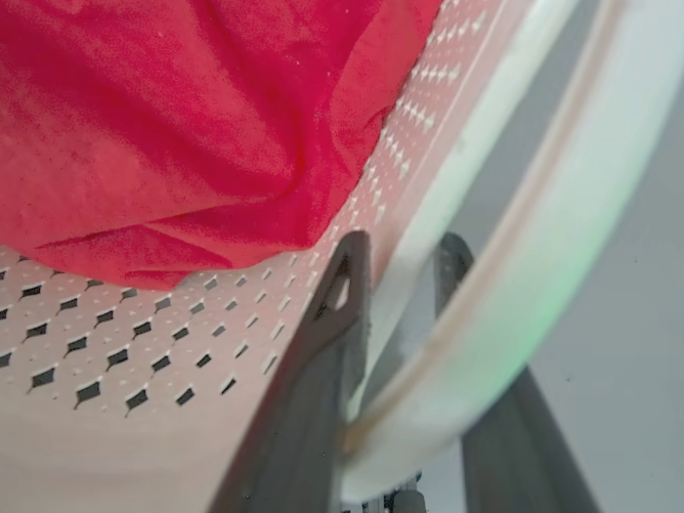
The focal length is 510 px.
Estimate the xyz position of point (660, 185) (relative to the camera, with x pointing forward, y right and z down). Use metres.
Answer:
(0.340, 0.230, -0.050)

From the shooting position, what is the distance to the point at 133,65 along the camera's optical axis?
0.180 m

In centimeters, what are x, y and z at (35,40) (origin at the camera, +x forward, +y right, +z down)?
(17.8, -10.6, -7.5)

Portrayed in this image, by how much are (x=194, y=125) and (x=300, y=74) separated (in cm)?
4.4

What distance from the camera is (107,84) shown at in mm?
182

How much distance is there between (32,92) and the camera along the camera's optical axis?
181 mm

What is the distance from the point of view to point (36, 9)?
174mm

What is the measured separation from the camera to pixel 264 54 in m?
0.186

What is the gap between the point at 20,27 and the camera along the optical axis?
17.7 centimetres

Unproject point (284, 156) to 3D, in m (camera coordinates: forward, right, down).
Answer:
(0.194, -0.022, -0.039)

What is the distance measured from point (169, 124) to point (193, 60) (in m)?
0.024

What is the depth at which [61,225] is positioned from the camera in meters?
0.191

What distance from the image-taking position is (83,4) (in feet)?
0.570

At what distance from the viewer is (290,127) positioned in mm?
196
